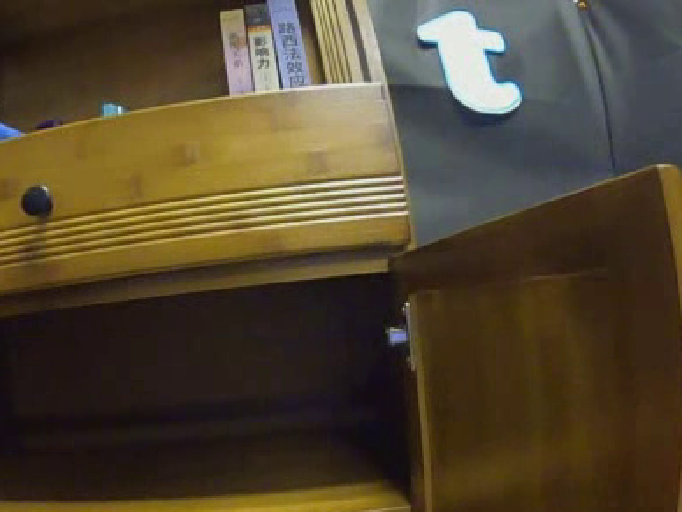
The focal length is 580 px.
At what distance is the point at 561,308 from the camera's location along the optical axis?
216mm

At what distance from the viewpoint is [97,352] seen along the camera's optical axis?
771mm

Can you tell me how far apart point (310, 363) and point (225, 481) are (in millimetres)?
308

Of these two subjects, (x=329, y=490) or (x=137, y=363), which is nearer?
(x=329, y=490)

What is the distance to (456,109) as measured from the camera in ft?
3.489

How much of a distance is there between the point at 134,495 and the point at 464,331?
15.23 inches

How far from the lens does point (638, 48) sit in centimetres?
104.3

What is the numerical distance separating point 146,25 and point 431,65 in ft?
1.799

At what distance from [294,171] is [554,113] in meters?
0.877

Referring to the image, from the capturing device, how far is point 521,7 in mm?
1149

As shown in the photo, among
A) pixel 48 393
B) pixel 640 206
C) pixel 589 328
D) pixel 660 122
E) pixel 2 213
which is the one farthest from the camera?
pixel 660 122

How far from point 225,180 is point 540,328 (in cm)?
27.6

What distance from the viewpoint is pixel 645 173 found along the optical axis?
0.155 meters

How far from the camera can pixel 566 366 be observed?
0.214 metres

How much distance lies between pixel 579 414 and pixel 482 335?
0.096m

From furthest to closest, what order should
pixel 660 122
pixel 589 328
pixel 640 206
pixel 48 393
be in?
pixel 660 122
pixel 48 393
pixel 589 328
pixel 640 206

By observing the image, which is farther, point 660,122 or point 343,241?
point 660,122

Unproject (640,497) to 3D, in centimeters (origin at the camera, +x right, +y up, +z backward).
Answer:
(10.8, -8.9, -16.0)

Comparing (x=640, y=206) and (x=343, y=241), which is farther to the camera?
(x=343, y=241)

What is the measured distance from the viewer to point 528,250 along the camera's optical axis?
23.7cm

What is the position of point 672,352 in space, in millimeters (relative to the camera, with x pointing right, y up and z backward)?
(102, -29, -149)

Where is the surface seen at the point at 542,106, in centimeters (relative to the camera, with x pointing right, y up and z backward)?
(42.5, 36.4, -110.3)

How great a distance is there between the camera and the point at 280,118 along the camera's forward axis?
43.8 centimetres
